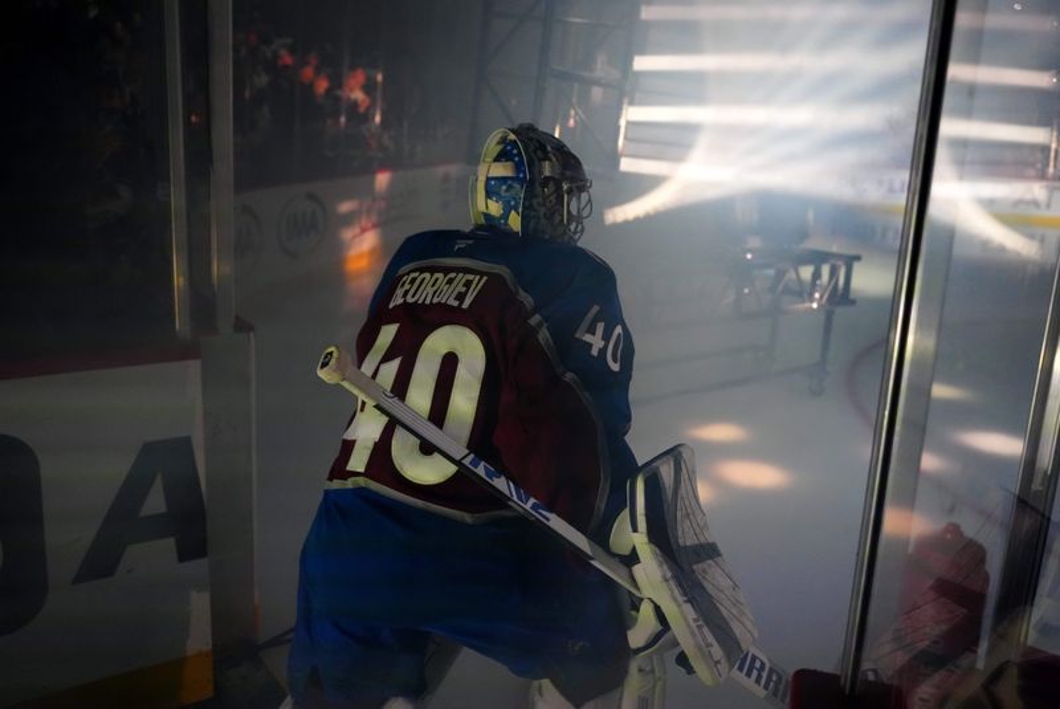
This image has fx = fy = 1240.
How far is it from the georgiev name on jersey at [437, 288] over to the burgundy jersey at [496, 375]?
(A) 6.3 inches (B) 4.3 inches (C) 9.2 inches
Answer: (C) 9.2 inches
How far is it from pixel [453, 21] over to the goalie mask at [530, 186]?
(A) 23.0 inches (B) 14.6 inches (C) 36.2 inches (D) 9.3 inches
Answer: (A) 23.0 inches
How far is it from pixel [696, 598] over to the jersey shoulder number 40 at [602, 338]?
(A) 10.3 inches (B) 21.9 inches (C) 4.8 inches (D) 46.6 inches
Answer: (B) 21.9 inches
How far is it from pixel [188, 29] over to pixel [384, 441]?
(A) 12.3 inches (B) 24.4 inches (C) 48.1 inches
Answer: (C) 48.1 inches
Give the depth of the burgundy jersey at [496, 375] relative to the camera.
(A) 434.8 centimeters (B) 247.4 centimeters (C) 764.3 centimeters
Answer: (B) 247.4 centimeters
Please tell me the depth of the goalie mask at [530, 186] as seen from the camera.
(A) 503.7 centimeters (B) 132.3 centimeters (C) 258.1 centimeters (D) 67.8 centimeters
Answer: (C) 258.1 centimeters
